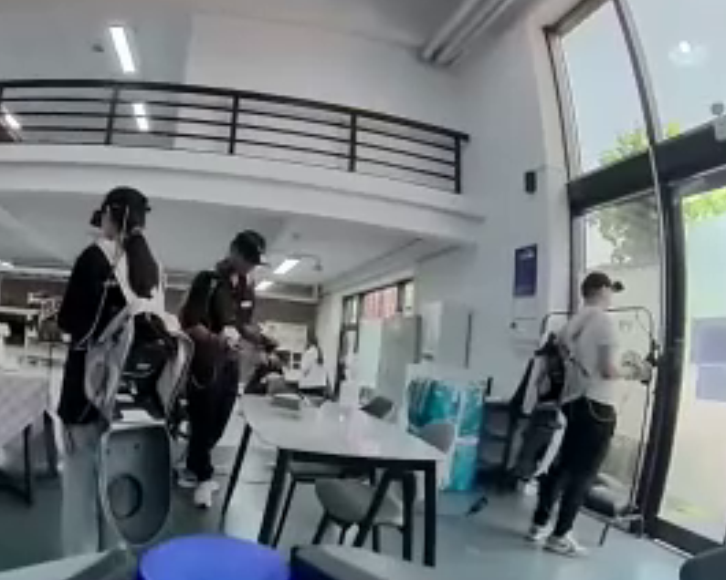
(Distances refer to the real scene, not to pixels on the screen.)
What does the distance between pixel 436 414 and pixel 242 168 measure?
283.6 cm

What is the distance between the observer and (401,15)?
16.291 ft

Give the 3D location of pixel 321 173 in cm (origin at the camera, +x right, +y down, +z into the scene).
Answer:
(-37.3, -116.8, 419.8)

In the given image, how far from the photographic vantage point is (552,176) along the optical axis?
3977mm

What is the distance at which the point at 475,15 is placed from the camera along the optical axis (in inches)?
179.12

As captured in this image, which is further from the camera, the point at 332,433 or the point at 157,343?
the point at 332,433

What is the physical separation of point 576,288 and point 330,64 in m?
3.500

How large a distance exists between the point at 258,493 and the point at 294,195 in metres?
2.818

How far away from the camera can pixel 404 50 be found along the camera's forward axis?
16.863ft

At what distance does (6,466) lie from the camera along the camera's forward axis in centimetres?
183.4

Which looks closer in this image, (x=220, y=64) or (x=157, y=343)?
(x=157, y=343)

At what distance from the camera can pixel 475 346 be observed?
15.150ft

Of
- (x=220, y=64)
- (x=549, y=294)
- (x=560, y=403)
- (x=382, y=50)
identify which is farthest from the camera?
(x=382, y=50)

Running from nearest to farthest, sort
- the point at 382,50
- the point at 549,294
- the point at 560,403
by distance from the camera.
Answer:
the point at 560,403 < the point at 549,294 < the point at 382,50

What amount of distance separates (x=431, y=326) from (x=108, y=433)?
4.104 meters

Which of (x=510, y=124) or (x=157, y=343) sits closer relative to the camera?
(x=157, y=343)

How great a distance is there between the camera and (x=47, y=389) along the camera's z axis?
156.0 cm

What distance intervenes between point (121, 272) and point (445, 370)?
3906mm

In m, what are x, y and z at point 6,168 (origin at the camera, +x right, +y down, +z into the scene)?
(-3.297, -1.361, 3.013)

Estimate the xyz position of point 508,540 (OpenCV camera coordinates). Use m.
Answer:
(1.008, 1.512, 2.441)

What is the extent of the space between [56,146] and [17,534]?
3.497 metres

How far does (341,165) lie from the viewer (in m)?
4.656

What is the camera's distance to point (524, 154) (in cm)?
424.3
